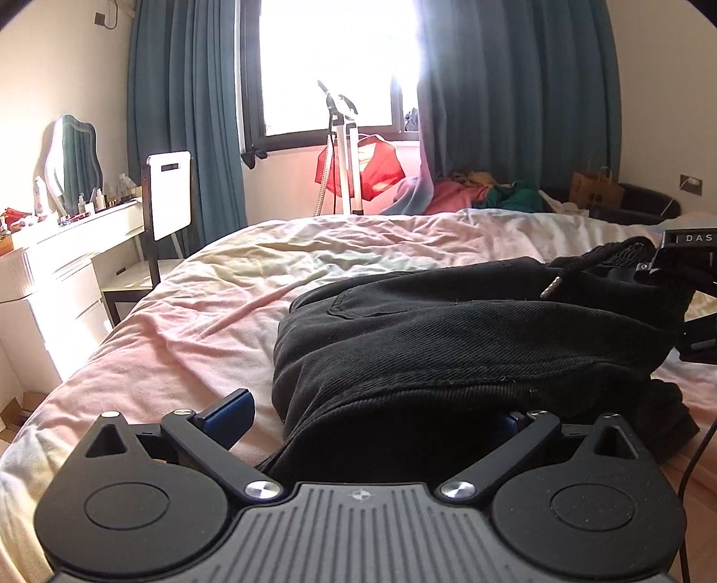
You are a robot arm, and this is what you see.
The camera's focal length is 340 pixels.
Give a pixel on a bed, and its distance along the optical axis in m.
x=188, y=332, 0.3 meters
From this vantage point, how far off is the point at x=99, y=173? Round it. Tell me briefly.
About 1.3 meters.
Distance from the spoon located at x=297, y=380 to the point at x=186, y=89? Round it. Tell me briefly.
This image doesn't seem to have a spoon in it.
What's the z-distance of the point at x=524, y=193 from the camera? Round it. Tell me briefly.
The point at x=524, y=193 sits about 1.3 meters away.
